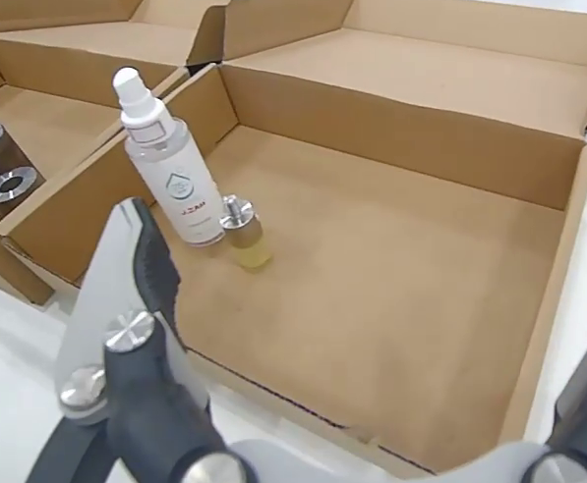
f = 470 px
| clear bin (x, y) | no clear bin visible |
| white spray bottle in frame | true |
